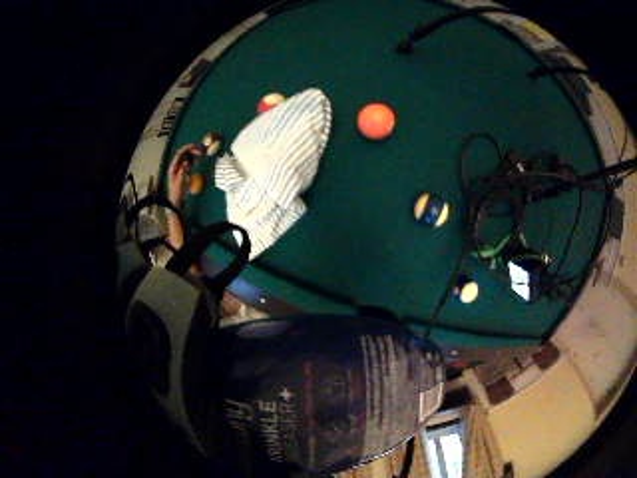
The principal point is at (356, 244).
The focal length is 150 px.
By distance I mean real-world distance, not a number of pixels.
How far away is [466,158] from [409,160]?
0.411 feet

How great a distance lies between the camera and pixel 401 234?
294 mm

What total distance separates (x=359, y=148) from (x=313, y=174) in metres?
0.097

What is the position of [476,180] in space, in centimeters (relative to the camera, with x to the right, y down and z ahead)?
(24.1, -12.8, 23.3)

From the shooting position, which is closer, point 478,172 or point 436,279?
point 478,172

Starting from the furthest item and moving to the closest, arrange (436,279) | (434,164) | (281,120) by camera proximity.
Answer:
(436,279) → (434,164) → (281,120)

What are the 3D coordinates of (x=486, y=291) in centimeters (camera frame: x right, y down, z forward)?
(35.6, 13.0, 31.5)

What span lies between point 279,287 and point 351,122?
38.9cm

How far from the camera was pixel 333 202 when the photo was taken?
285 mm

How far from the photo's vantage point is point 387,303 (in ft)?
1.144

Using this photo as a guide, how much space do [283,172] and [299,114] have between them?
104 mm

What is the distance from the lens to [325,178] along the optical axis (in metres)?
0.270

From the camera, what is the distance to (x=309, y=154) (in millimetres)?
222

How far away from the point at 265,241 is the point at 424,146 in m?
0.383

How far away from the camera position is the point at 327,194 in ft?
0.920

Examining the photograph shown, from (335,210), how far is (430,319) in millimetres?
371

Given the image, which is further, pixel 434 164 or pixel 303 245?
pixel 303 245

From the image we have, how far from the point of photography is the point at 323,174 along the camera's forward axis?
268 millimetres

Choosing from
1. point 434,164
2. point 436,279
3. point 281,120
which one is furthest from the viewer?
point 436,279

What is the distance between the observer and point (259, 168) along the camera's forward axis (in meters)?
0.226

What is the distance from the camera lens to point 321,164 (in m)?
0.262

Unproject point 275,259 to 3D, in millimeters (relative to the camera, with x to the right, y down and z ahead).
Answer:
(-198, 38, 341)

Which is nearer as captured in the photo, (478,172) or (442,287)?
(478,172)
